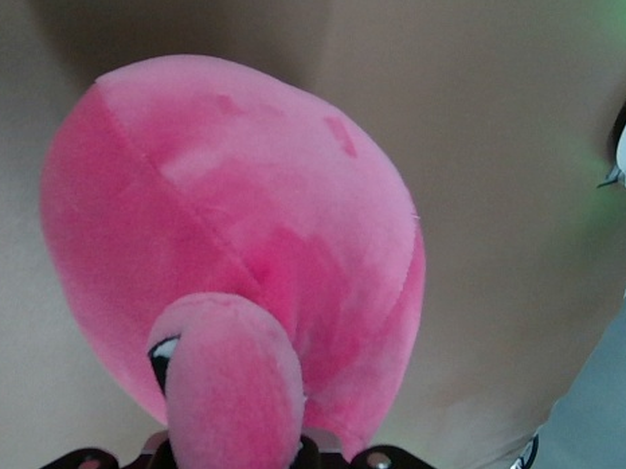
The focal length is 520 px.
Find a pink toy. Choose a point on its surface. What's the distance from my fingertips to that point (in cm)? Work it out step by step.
Where the fingertips would meet: at (249, 403), depth ≈ 16.4 cm
Pink toy: at (241, 280), depth ≈ 14.2 cm
Ahead = object depth − fingertip depth = 14.2 − 16.4 = -2.2 cm
Right of the fingertips ≈ -0.1 cm
Down from the fingertips ≈ -4.2 cm
Distance = √(ahead² + right² + down²) = √((-2.2)² + (-0.1)² + (-4.2)²) = 4.7 cm
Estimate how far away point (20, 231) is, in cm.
30.5
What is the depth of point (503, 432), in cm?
95.6
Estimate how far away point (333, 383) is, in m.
0.15
